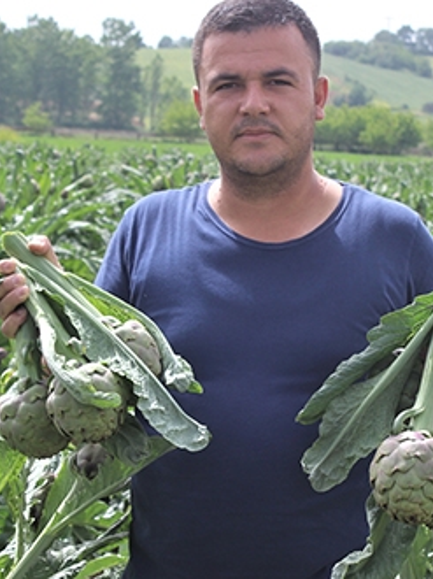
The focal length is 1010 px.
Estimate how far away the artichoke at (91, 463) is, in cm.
159.0
